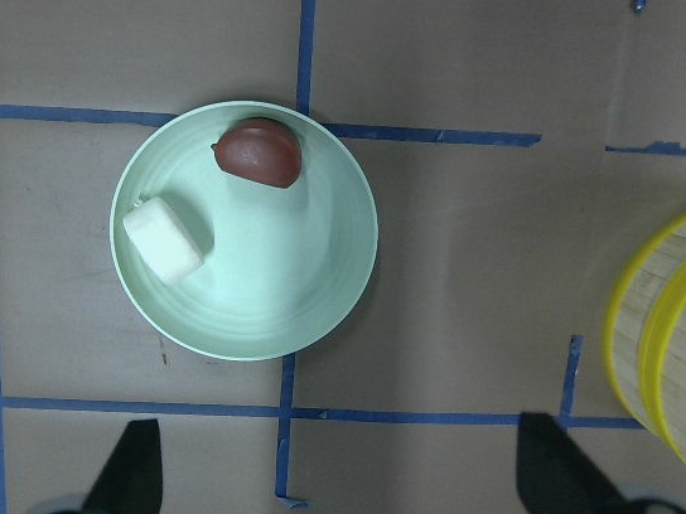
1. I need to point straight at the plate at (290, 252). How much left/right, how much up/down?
left by 14 mm; up by 0 mm
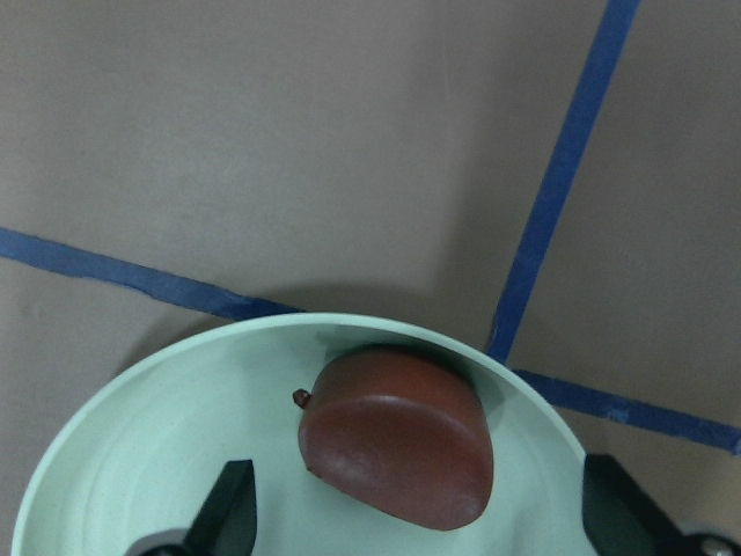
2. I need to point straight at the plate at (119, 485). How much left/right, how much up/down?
left by 100 mm; down by 16 mm
